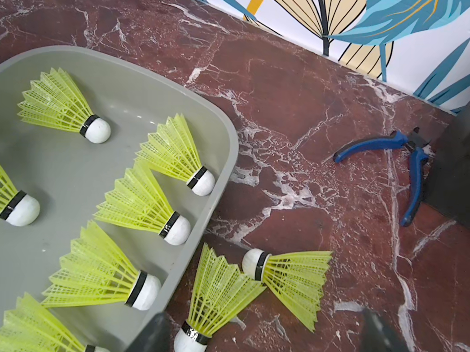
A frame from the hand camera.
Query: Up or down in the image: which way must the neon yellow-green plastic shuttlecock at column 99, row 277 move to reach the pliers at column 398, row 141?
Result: Up.
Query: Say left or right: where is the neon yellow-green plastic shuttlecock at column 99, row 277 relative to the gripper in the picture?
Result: Left.
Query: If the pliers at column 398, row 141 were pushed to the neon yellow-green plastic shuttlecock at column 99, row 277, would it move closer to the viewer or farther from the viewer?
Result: Closer.
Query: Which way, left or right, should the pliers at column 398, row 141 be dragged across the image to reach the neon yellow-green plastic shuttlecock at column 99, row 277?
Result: Left.
